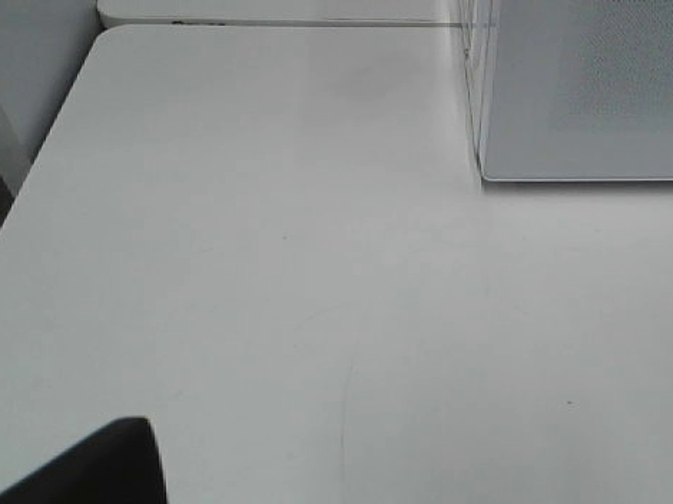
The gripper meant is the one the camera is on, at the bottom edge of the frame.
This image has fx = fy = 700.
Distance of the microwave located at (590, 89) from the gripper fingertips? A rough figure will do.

Measured from the fingertips, the microwave located at (590, 89) is 43 centimetres away.

